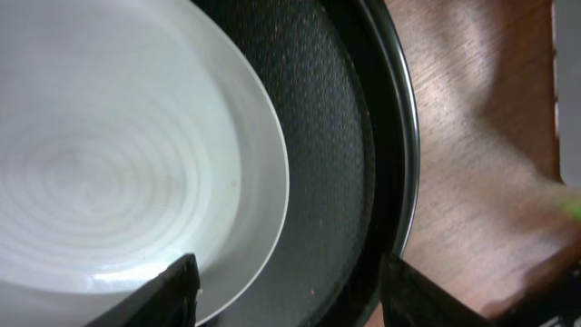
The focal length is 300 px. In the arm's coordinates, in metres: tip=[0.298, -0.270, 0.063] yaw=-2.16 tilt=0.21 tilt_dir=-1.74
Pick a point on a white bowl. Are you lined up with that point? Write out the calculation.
White bowl: at (143, 164)
Going straight down, the gripper lands at: (263, 180)
Gap right in the picture ≈ -0.059 m
Gap up in the picture ≈ 0.014 m
Picture right, in the arm's axes = (cos(yaw), sin(yaw)) = (cos(-2.16), sin(-2.16)) = (-0.556, -0.831)
Picture up, in the arm's axes = (-sin(yaw), cos(yaw)) = (0.831, -0.556)
Move = gap right · picture right + gap up · picture up = -0.059 · (-0.556, -0.831) + 0.014 · (0.831, -0.556) = (0.044, 0.041) m
New position = tip + move = (0.298, -0.270) + (0.044, 0.041) = (0.342, -0.229) m
Distance to move = √(0.044² + 0.041²) = 0.060 m
Lined up (within 0.02 m)? 0.060 ≥ 0.02, so no
